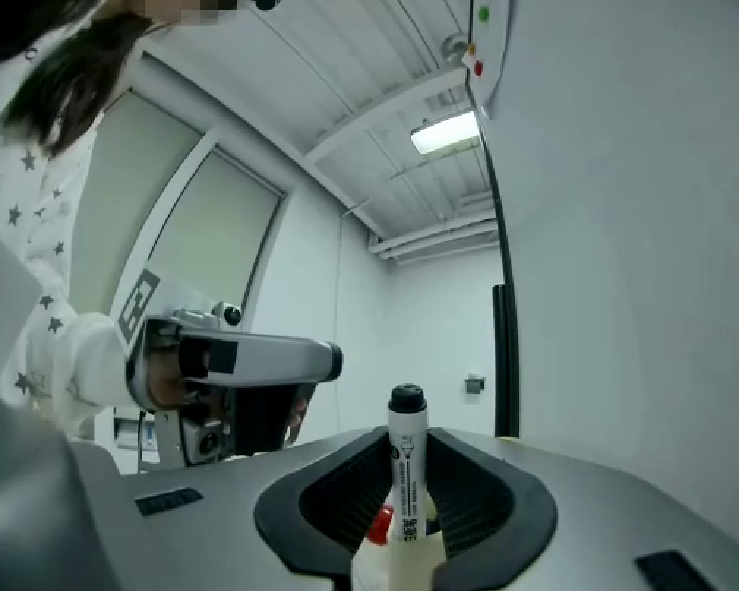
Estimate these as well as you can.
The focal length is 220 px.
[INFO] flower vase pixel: not in view
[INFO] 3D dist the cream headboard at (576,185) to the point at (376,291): not in this picture
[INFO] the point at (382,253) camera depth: 2.85 m
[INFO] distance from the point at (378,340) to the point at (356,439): 2.68 m
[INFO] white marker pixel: (407,455)
